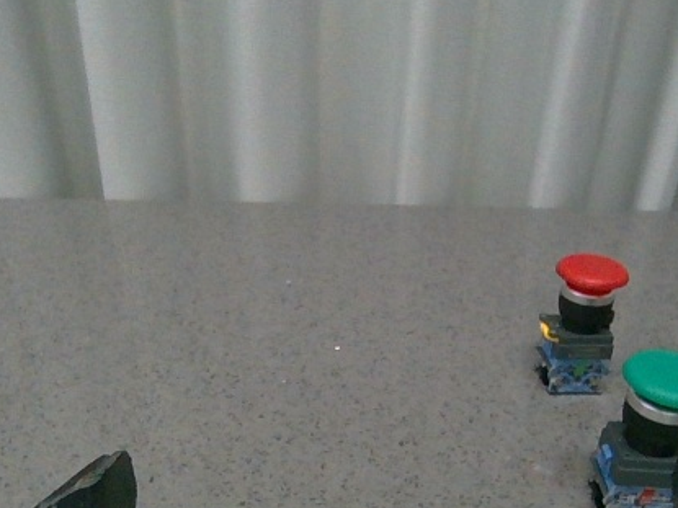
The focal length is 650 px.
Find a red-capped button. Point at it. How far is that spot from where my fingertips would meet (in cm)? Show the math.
Where the fingertips would meet: at (389, 467), depth ≈ 10.2 cm
Red-capped button: at (592, 275), depth ≈ 35.2 cm
Forward = object depth − fingertip depth = 35.2 − 10.2 = 25.0 cm
Right of the fingertips ≈ 13.1 cm
Down from the fingertips ≈ -5.1 cm
Distance = √(forward² + right² + down²) = √(25.0² + 13.1² + (-5.1)²) = 28.7 cm
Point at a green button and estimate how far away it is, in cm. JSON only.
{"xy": [669, 378], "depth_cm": 26.2}
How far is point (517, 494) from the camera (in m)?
0.310
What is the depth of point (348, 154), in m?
0.669
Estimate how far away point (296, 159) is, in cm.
66.8
